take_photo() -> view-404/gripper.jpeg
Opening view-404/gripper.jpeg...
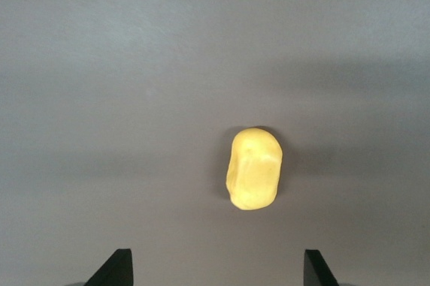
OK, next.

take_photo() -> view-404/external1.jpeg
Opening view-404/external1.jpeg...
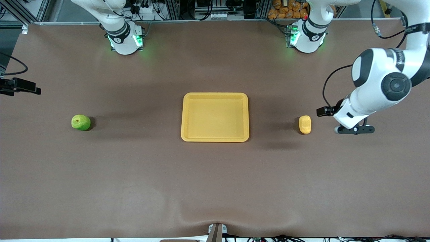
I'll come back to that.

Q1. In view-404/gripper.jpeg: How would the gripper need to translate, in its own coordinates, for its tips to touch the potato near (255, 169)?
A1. Shift 2.9 centimeters right, 4.0 centimeters up and 13.5 centimeters forward.

